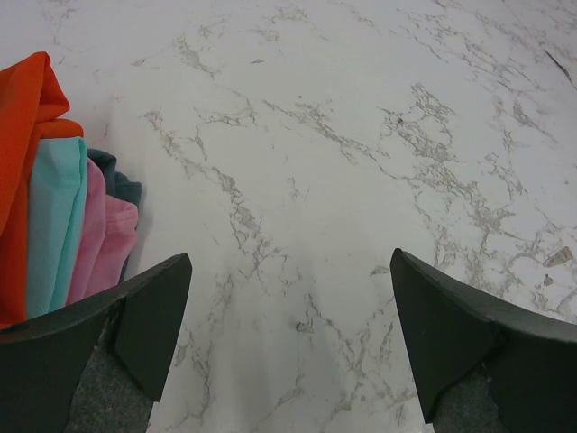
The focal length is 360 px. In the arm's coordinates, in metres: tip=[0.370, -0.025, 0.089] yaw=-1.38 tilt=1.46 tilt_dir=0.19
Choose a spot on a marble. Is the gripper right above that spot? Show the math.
Marble: at (301, 139)
Where the gripper would land: (290, 318)
Offset right in the picture ≈ 0.009 m
Offset up in the picture ≈ 0.143 m
Picture right, in the arm's axes = (cos(yaw), sin(yaw)) = (cos(-1.38), sin(-1.38)) = (0.190, -0.982)
Picture up, in the arm's axes = (-sin(yaw), cos(yaw)) = (0.982, 0.190)
Move = offset right × picture right + offset up × picture up = 0.009 × (0.190, -0.982) + 0.143 × (0.982, 0.190) = (0.142, 0.018) m
New position = tip + move = (0.370, -0.025) + (0.142, 0.018) = (0.512, -0.007) m
Distance to move = √(0.142² + 0.018²) = 0.143 m
Lined up (within 0.02 m)? 0.143 ≥ 0.02, so no
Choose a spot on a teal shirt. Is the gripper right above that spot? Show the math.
Teal shirt: at (59, 180)
Where the gripper would land: (290, 318)
Offset right in the picture ≈ -0.117 m
Offset up in the picture ≈ 0.047 m
Picture right, in the arm's axes = (cos(yaw), sin(yaw)) = (cos(-1.38), sin(-1.38)) = (0.190, -0.982)
Picture up, in the arm's axes = (-sin(yaw), cos(yaw)) = (0.982, 0.190)
Move = offset right × picture right + offset up × picture up = -0.117 × (0.190, -0.982) + 0.047 × (0.982, 0.190) = (0.024, 0.124) m
New position = tip + move = (0.370, -0.025) + (0.024, 0.124) = (0.394, 0.099) m
Distance to move = √(0.024² + 0.124²) = 0.126 m
Lined up (within 0.02 m)? 0.126 ≥ 0.02, so no
